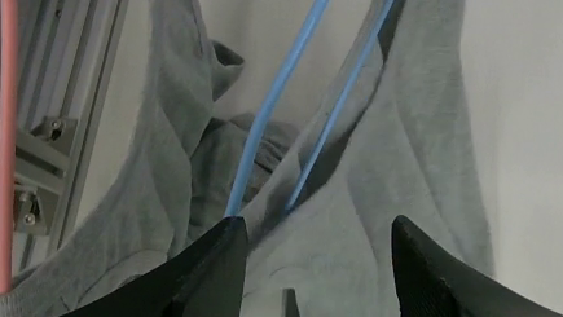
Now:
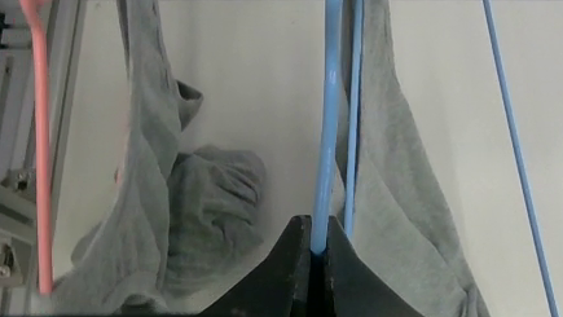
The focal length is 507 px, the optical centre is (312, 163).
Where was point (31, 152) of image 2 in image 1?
[69, 100]
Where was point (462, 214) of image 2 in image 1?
[511, 220]
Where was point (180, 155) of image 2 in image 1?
[214, 123]
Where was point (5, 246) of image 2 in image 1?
[31, 194]
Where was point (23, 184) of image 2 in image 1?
[57, 133]
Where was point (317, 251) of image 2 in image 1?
on the gripper
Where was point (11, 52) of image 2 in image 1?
out of view
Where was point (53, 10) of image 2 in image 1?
out of view
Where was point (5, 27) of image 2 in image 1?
out of view
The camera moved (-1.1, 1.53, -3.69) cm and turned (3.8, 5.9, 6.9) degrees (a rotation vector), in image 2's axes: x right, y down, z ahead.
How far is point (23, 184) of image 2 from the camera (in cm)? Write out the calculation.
Same point in image 1: (57, 133)
Lens distortion: small
Without the rotation = (57, 133) rotated by (-3.8, -5.9, -6.9) degrees = (-12, 202)
Disparity in x = -12 - 23 = -35 px
Pixels from centre = -12 - 312 = -324 px
Depth = (focal length * move right - pixels from centre * move ahead) / disparity = (507 * (-1.1) - (-324) * (-3.69)) / (-35) = (-557.7 - 1195.56) / (-35) = -1753.26 / (-35) = 50.1 cm
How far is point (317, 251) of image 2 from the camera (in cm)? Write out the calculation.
Same point in image 1: it moves with the camera, so can't triangulate
Estimated depth ≈ 11.4 cm
